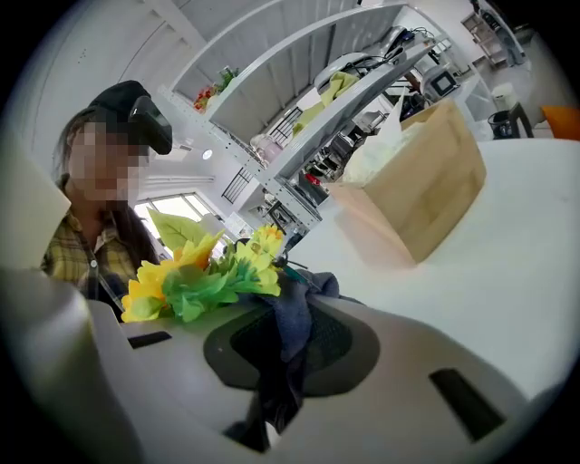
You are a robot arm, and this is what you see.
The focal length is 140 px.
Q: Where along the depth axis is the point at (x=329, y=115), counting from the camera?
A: 0.443 metres
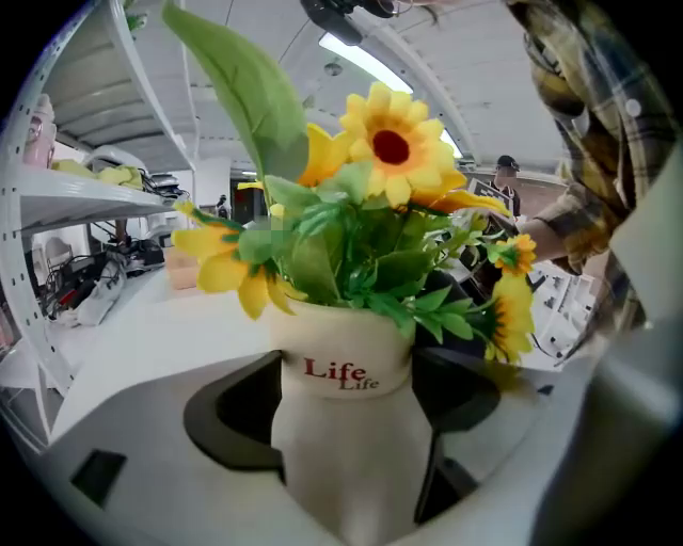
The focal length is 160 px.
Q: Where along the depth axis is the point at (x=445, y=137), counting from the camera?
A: 1.977 metres
